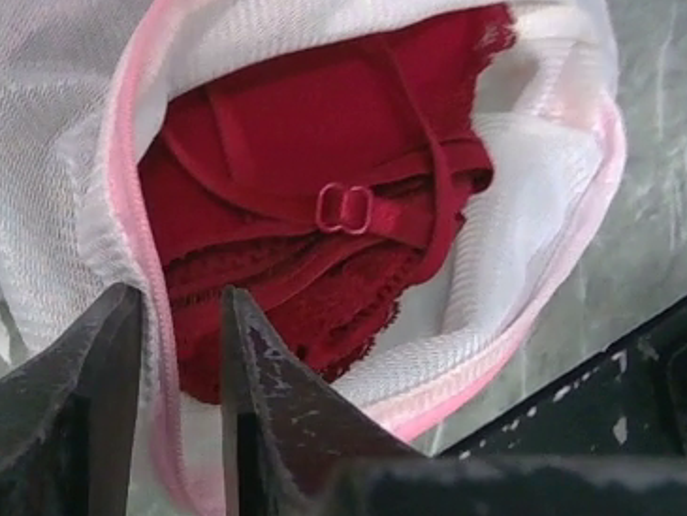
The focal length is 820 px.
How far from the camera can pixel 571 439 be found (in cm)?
37.8

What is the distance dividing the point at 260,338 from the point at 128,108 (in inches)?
2.11

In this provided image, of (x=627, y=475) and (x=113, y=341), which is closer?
(x=627, y=475)

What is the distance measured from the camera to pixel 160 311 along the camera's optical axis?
0.459ft

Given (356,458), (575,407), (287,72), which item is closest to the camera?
(356,458)

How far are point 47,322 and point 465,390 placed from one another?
3.69 inches

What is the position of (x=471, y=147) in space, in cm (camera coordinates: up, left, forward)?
(2.7, -3.1, 20.5)

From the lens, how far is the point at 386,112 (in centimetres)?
19.4

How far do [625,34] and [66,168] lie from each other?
0.328m

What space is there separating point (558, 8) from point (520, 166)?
48 millimetres

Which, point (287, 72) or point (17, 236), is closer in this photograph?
point (17, 236)

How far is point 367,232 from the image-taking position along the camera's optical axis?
180 mm

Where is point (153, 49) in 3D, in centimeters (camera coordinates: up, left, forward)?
(3.9, 3.6, 14.9)

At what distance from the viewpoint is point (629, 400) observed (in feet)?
1.315

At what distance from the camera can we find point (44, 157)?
14.8 cm

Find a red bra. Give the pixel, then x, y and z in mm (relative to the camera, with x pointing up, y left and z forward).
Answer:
(302, 181), at (17, 10, 184)

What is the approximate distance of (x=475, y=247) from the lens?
0.205m

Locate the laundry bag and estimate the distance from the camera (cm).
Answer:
[40,31], 15.9 cm

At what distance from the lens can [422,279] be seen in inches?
7.51
